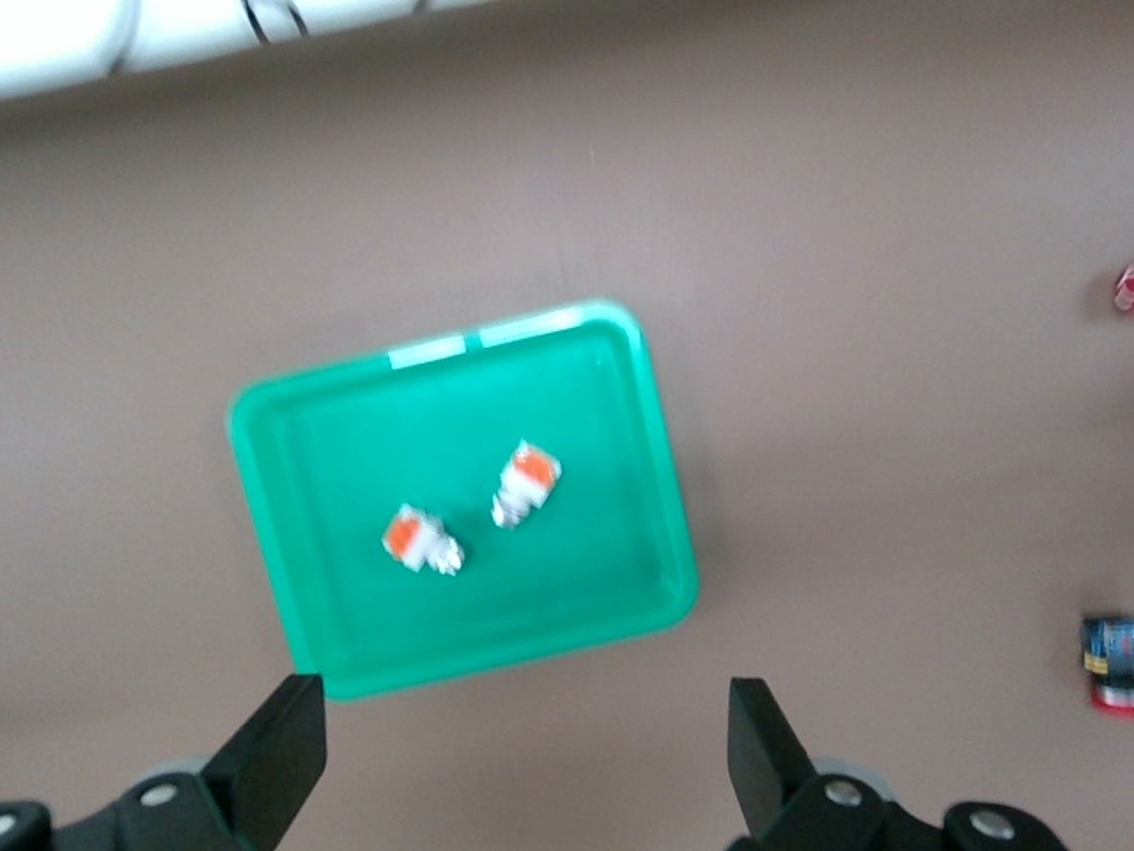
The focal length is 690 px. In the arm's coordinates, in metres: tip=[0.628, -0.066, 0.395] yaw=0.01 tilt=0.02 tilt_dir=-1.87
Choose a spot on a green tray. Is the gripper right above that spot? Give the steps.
Green tray: pixel (419, 424)
Spot straight below the gripper: (564, 455)
Offset right in the image ≈ -0.118 m
Offset up in the image ≈ 0.028 m
Image right, in the arm's axes = (cos(yaw), sin(yaw)) = (cos(0.01), sin(0.01)) = (1.000, 0.010)
Image up, in the arm's axes = (-sin(yaw), cos(yaw)) = (-0.010, 1.000)
Move = offset right × image right + offset up × image up = -0.118 × (1.000, 0.010) + 0.028 × (-0.010, 1.000) = (-0.118, 0.027) m
Target = tip + move = (0.628, -0.066) + (-0.118, 0.027) = (0.510, -0.039) m
Length of the move = √((-0.118)² + 0.027²) = 0.121 m
Lined up (within 0.02 m)? 0.121 ≥ 0.02, so no
